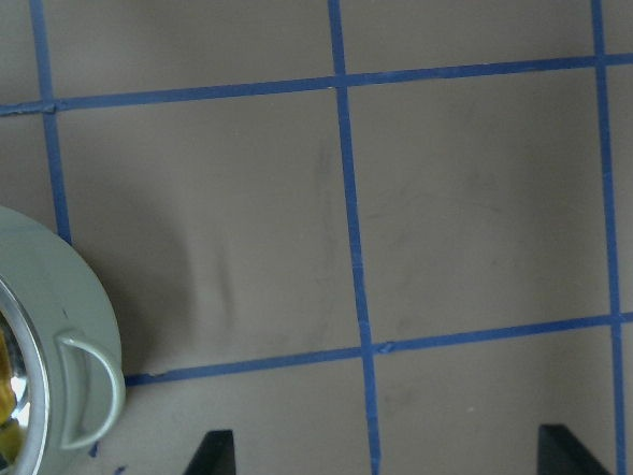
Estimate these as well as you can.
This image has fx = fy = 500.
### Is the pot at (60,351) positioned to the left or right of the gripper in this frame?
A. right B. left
B

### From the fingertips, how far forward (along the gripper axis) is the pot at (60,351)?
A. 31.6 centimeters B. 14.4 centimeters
B

